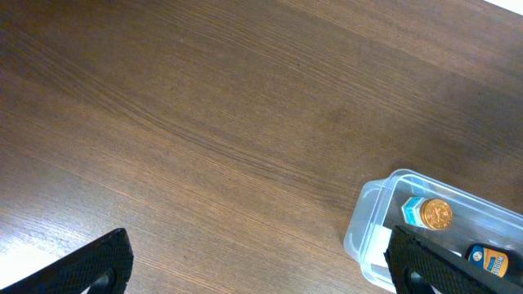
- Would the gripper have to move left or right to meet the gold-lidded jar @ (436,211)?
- Right
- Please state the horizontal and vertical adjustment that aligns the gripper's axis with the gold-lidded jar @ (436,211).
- Right by 22.5 centimetres, down by 15.1 centimetres
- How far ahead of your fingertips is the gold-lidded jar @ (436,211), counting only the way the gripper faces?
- 19.9 centimetres
